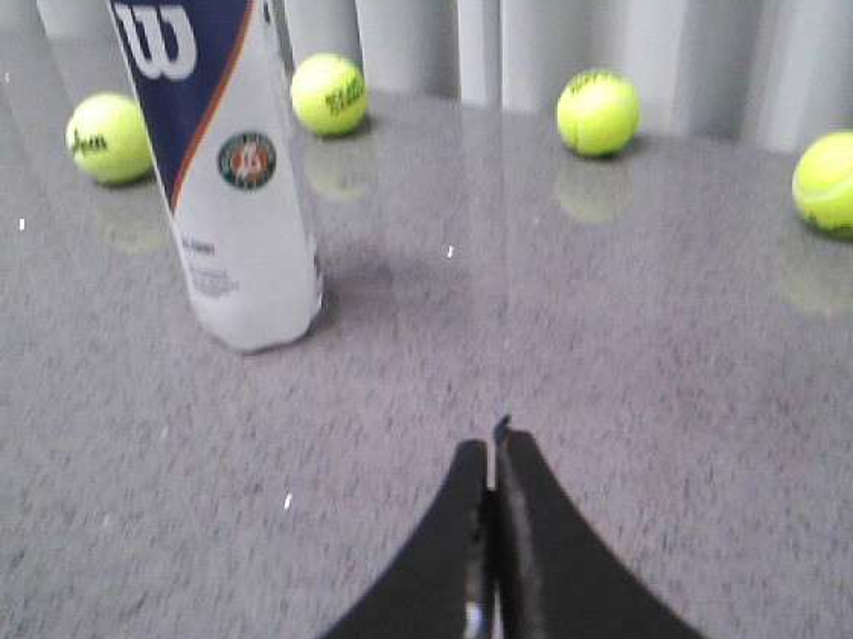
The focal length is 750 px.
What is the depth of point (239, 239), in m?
0.38
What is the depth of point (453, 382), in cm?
40.2
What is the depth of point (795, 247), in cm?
51.1
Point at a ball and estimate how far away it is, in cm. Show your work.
Position in the image: (597, 113)
Endpoints: (574, 148), (620, 78)
Apparent size = √((620 − 574)² + (148 − 78)²) = 84 px
Real size ≈ 6.7 cm
Distance from the camera = focal length × real size / apparent size = 750 × 6.7 / 84 = 59.8 cm
